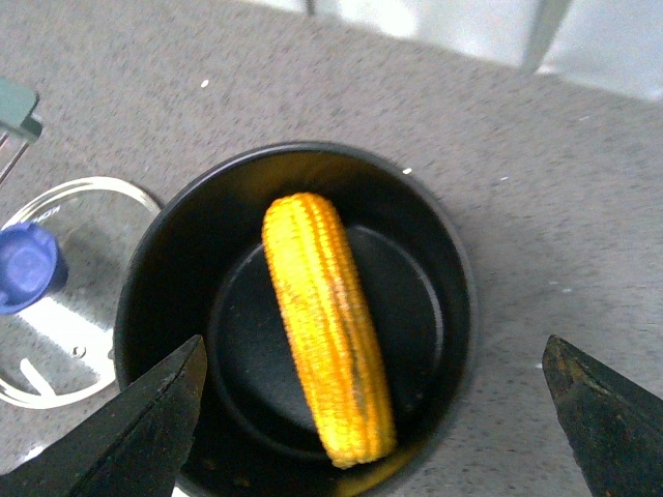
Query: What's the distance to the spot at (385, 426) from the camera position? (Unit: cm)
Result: 20.9 cm.
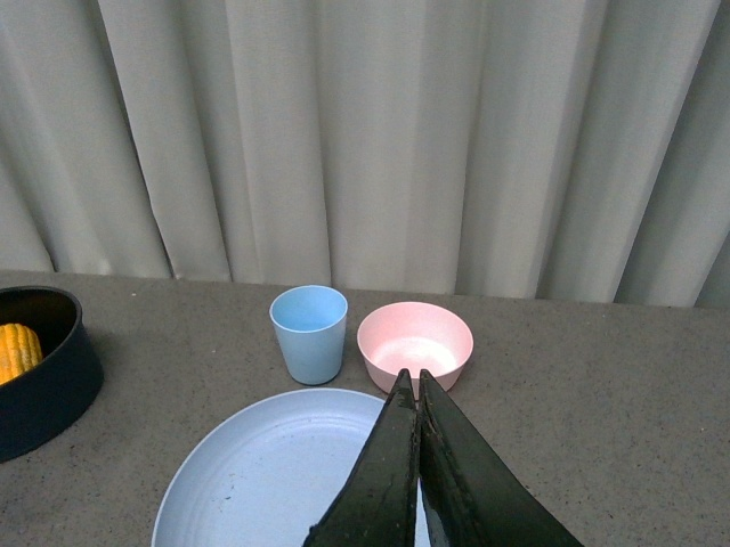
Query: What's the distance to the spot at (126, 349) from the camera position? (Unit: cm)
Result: 53.0 cm.
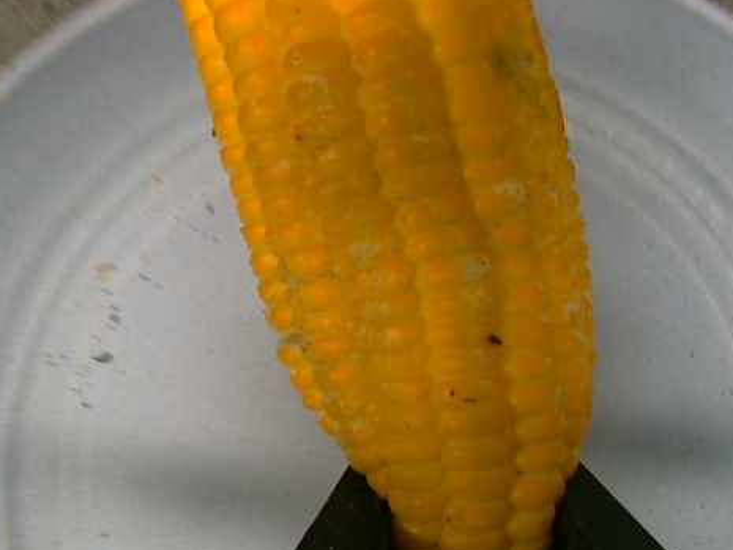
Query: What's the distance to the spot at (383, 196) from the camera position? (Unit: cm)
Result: 7.1 cm.
